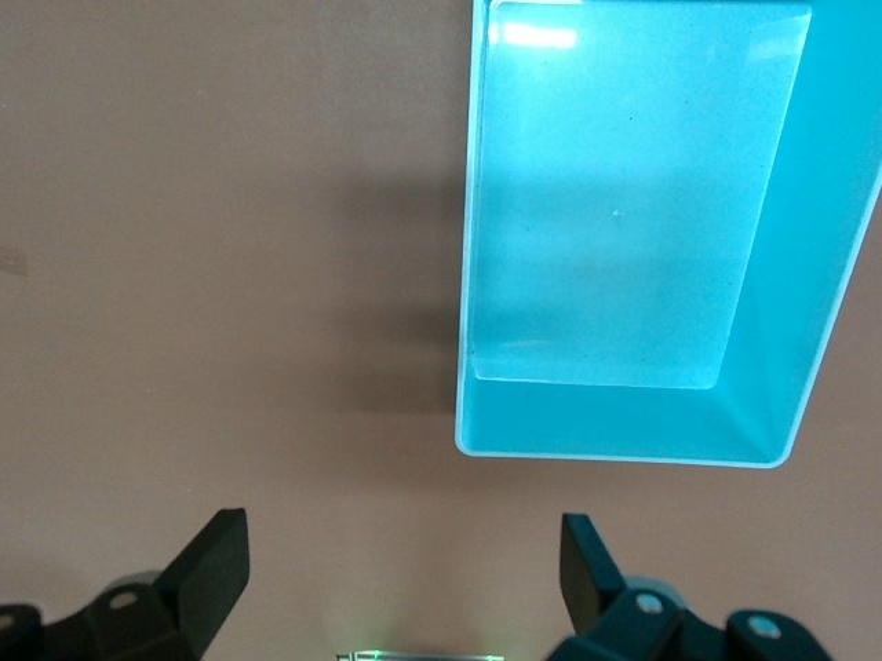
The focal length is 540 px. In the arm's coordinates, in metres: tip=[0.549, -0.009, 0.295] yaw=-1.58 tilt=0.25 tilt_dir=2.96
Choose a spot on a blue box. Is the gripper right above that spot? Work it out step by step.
Blue box: at (675, 157)
Spot straight below the gripper: (442, 276)
Gap right in the image ≈ 0.176 m
Gap up in the image ≈ 0.094 m
Image right, in the arm's axes = (cos(yaw), sin(yaw)) = (cos(-1.58), sin(-1.58)) = (-0.009, -1.000)
Image up, in the arm's axes = (-sin(yaw), cos(yaw)) = (1.000, -0.009)
Move = gap right × image right + gap up × image up = 0.176 × (-0.009, -1.000) + 0.094 × (1.000, -0.009) = (0.092, -0.177) m
Target = tip + move = (0.549, -0.009) + (0.092, -0.177) = (0.641, -0.186) m
Distance to move = √(0.092² + (-0.177)²) = 0.199 m
Lined up (within 0.02 m)? 0.199 ≥ 0.02, so no
